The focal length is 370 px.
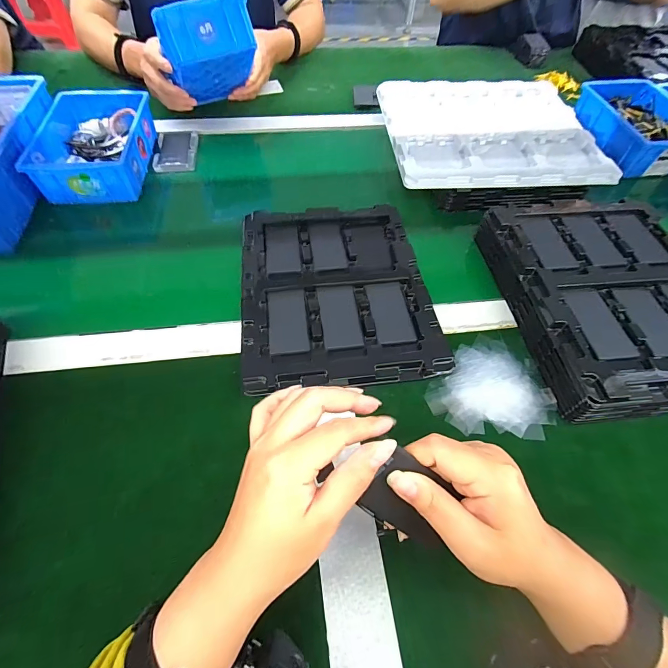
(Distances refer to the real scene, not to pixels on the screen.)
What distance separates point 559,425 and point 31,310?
76.1cm

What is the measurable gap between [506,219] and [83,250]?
0.665 metres

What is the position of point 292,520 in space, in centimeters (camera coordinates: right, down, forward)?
(-2.2, 9.8, 19.4)

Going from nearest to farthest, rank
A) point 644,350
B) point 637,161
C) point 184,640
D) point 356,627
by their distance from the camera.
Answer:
point 184,640
point 356,627
point 644,350
point 637,161

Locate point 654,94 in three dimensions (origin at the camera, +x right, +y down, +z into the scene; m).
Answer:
(0.558, -0.417, 0.639)

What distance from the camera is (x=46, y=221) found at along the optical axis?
564 mm

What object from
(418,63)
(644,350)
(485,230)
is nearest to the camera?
(644,350)

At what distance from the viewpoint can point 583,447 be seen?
348 mm

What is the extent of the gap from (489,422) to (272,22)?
0.977m

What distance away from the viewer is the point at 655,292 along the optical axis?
40.4 cm

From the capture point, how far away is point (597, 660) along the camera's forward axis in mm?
218

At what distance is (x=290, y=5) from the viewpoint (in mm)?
824

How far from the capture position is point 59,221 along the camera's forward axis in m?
0.579

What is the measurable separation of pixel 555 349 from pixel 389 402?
17.4 centimetres

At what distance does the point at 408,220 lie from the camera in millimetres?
594

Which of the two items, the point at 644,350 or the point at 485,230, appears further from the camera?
the point at 485,230

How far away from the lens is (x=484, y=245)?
0.483 metres

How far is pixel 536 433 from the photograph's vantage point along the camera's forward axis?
35.8 cm

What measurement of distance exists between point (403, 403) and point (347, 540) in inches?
5.28

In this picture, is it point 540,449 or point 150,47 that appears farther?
point 150,47

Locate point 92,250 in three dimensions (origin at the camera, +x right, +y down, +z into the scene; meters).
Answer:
(-0.421, -0.145, 0.639)

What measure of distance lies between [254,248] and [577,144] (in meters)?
0.538

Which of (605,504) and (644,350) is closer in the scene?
(605,504)
